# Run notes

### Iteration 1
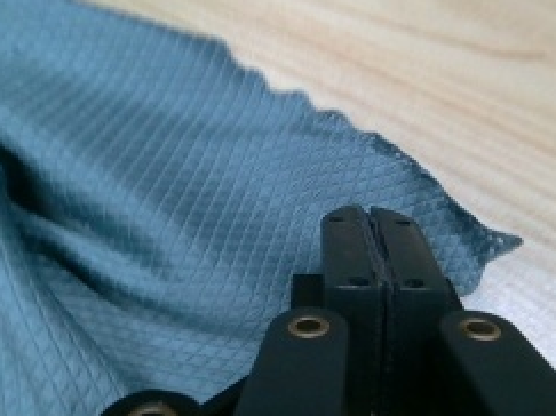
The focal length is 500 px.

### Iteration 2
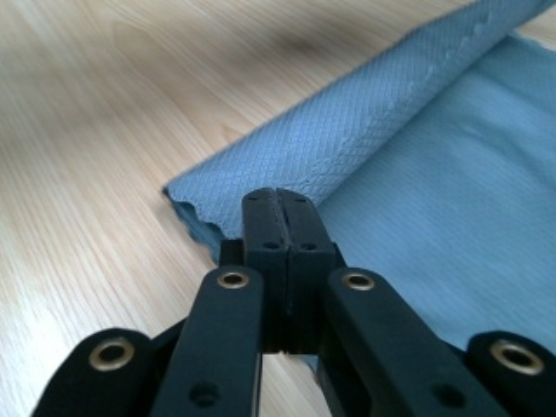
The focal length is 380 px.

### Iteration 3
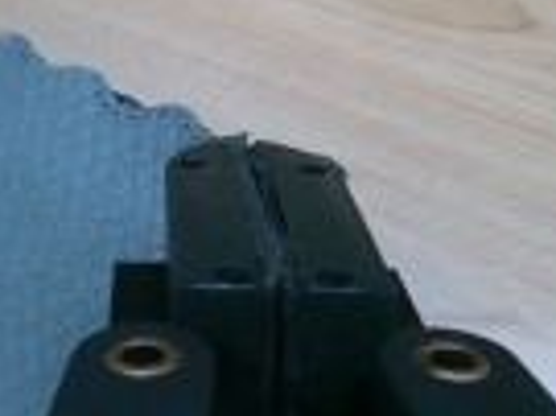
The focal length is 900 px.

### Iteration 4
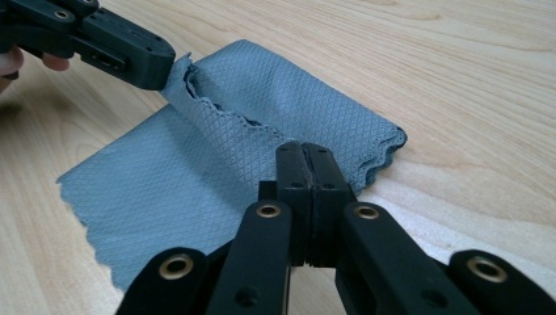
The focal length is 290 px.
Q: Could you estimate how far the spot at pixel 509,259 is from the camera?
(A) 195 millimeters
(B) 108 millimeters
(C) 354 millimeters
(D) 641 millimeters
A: B
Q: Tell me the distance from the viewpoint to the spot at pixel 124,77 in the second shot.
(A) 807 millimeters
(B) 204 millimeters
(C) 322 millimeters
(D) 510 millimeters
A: B
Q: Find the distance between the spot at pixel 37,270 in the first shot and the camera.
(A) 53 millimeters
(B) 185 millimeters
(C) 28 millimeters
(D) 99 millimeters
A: D
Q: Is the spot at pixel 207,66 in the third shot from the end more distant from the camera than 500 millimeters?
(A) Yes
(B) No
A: B
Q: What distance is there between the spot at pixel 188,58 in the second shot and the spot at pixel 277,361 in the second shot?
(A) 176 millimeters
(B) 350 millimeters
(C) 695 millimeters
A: A
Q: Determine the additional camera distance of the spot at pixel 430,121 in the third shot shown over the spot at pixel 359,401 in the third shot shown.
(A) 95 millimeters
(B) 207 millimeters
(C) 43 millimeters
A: A
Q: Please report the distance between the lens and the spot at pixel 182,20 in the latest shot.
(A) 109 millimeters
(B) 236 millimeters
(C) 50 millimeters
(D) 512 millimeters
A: B
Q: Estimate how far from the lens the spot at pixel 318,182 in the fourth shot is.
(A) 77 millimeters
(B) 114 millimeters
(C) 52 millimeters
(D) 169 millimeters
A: A
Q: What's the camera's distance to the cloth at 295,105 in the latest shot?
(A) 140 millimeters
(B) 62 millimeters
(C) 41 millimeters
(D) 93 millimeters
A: A
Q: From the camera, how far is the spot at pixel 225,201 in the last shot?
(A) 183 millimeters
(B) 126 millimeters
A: B
